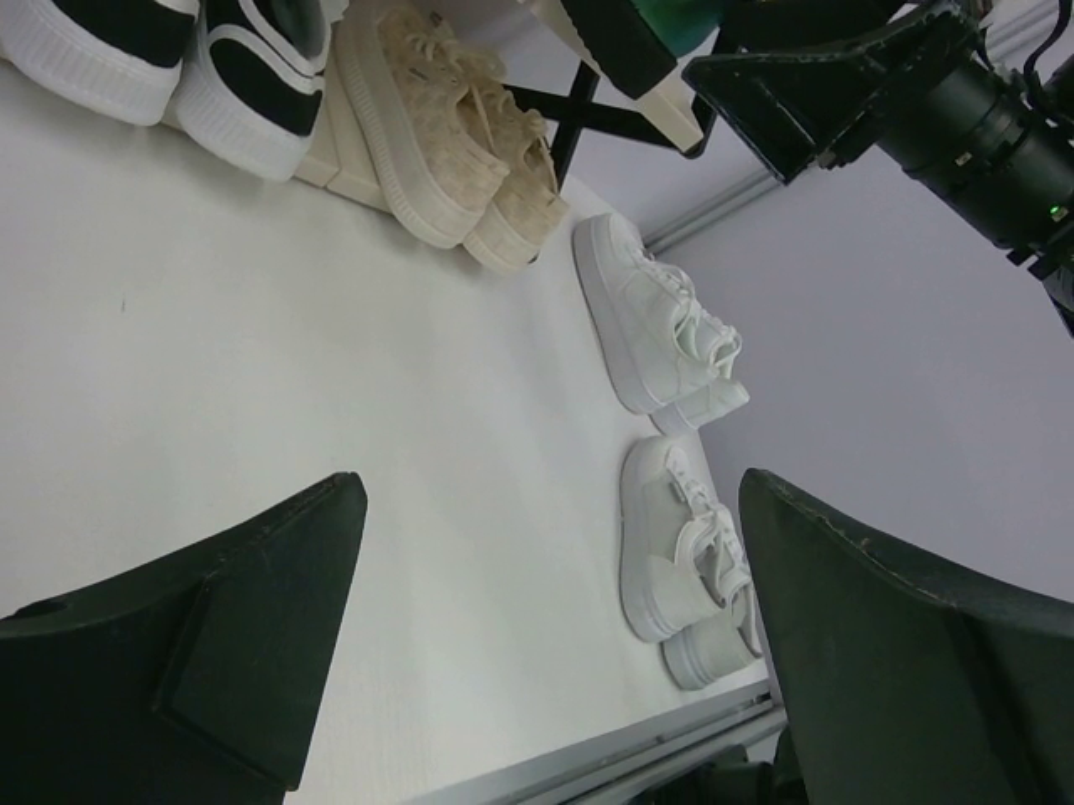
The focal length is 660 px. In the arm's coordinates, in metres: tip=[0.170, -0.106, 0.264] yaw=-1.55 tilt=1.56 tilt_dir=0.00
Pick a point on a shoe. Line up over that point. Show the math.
Shoe: pixel (109, 57)
Where the gripper would land: (97, 684)
Offset right in the image ≈ -0.131 m
Offset up in the image ≈ 0.249 m
Image right, in the arm's axes = (cos(yaw), sin(yaw)) = (cos(-1.55), sin(-1.55)) = (0.021, -1.000)
Image up, in the arm's axes = (-sin(yaw), cos(yaw)) = (1.000, 0.021)
Move = offset right * image right + offset up * image up = -0.131 * (0.021, -1.000) + 0.249 * (1.000, 0.021) = (0.246, 0.136) m
Target = tip + move = (0.170, -0.106) + (0.246, 0.136) = (0.416, 0.030) m
Distance to move = sqrt(0.246^2 + 0.136^2) = 0.281 m
Already lined up (within 0.02 m)? 0.281 >= 0.02, so no
